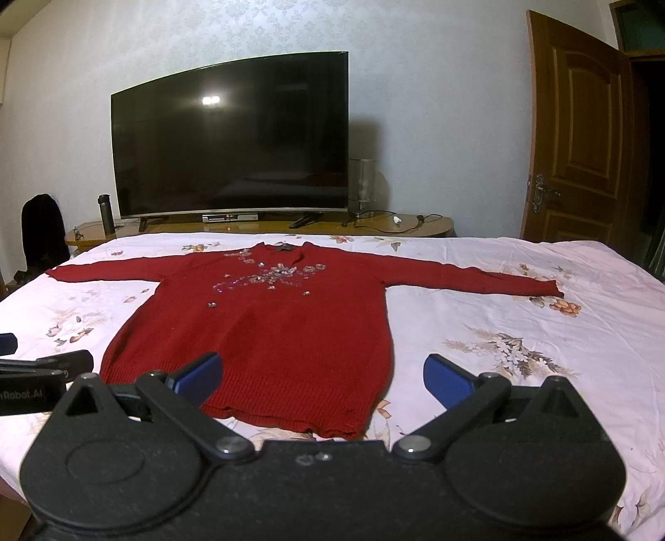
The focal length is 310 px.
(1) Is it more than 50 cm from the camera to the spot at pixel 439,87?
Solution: yes
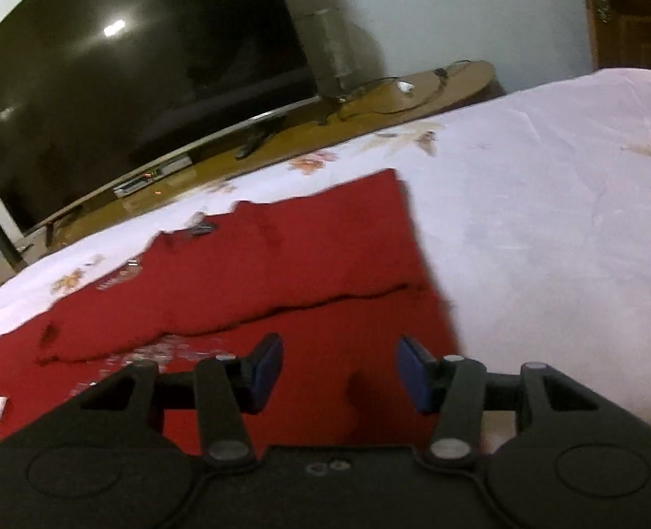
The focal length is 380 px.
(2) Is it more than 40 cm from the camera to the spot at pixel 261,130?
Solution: yes
